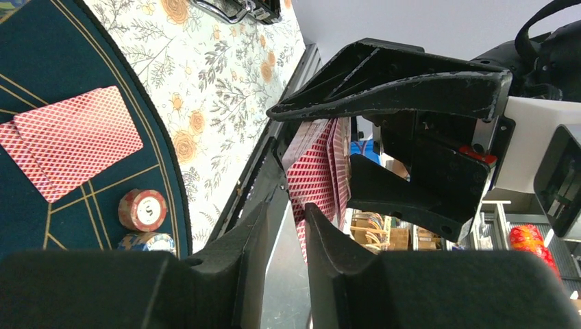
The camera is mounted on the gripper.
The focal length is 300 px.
Q: In this wrist-cam shot, is the red-backed card seen at (79, 135) right of the fingers? Answer yes or no.
A: no
Q: Please estimate how far the reddish chip seen at (142, 205) lies ahead of the gripper tips along its pointing axis. Use meters.
A: 0.068 m
Q: How far forward along the gripper's axis does the red-backed card seen at (79, 135) sit relative to the gripper's fingertips, in meters?
A: 0.094 m
Q: Relative to my gripper, is the reddish chip seen at (142, 205) on the left or the right?
A: left
